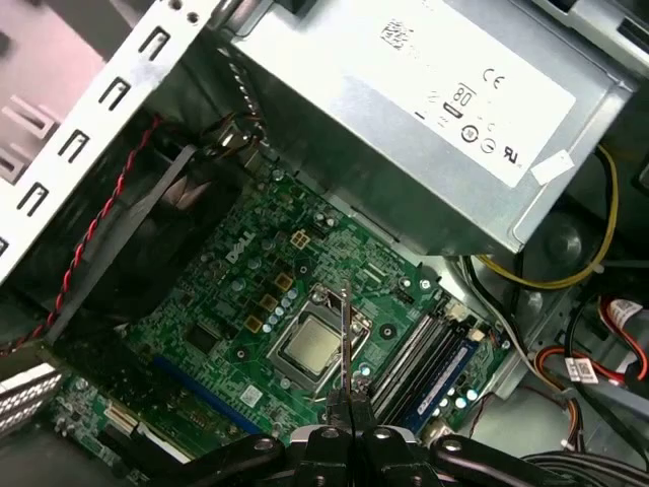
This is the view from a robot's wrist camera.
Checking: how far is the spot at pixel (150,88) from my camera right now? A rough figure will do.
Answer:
14 centimetres.
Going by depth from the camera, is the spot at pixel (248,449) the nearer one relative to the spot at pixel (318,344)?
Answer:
Yes.
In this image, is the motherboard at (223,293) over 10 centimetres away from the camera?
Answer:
Yes.
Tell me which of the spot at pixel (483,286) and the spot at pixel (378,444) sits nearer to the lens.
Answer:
The spot at pixel (378,444).
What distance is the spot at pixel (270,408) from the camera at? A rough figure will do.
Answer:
28 centimetres.
